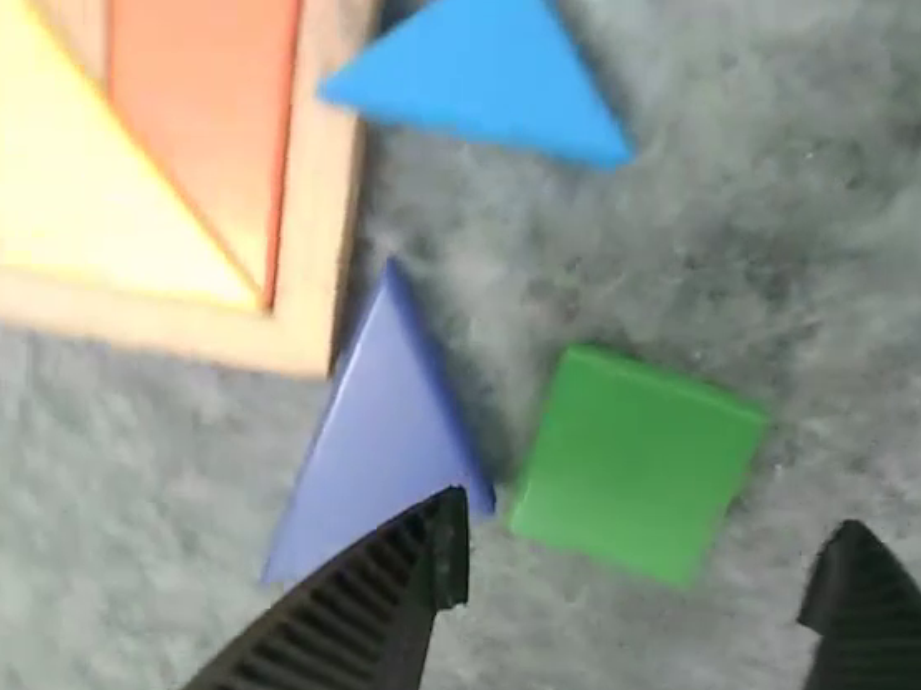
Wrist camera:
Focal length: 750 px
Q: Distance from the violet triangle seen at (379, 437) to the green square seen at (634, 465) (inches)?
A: ~1.8 in
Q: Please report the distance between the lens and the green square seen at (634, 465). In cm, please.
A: Estimated at 13.0 cm.
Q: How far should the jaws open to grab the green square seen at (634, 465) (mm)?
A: Approximately 36 mm.
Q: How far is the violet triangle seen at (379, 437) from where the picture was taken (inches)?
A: Depth: 5.1 in.
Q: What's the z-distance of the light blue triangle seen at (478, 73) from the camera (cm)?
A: Roughly 11.1 cm from the viewpoint.
